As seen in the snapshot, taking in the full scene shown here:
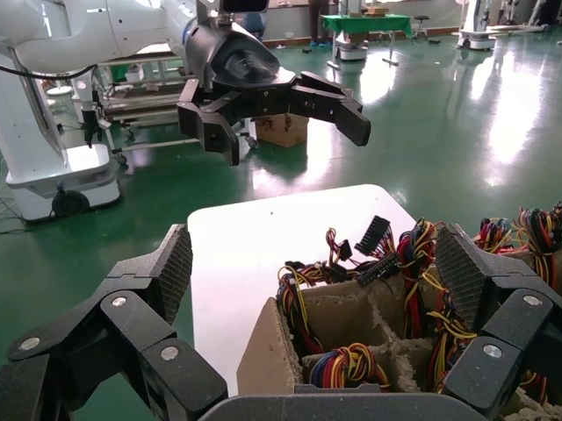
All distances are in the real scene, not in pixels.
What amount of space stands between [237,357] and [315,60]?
5393 mm

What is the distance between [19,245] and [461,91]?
4.122 metres

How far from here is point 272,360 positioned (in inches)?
13.88

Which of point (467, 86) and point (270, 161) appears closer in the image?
point (270, 161)

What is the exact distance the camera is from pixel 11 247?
2.064 meters

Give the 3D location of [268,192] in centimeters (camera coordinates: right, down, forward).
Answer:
(-8.0, -11.3, 244.0)

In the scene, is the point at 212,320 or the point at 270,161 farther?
the point at 270,161

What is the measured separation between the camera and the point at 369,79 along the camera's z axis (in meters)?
4.546

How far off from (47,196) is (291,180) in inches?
56.37

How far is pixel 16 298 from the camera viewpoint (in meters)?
1.739

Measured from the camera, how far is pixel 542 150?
2.803 m

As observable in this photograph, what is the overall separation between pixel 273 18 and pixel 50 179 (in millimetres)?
5019

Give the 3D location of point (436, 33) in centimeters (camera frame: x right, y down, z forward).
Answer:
(265.2, -300.8, 646.9)

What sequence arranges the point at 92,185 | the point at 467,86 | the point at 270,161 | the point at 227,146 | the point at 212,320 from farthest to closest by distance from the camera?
1. the point at 467,86
2. the point at 270,161
3. the point at 92,185
4. the point at 212,320
5. the point at 227,146

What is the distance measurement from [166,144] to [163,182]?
0.516m

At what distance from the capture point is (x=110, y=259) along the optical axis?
194.0cm

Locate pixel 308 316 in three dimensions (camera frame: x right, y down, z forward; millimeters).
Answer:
(30, 114, 411)

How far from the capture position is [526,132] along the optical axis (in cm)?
308.2

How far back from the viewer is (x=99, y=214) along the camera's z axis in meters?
2.307

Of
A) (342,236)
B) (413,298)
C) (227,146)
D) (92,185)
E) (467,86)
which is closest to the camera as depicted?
(227,146)

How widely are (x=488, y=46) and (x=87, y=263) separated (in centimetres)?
633.9

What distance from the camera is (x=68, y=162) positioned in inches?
85.21

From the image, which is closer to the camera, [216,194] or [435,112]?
[216,194]
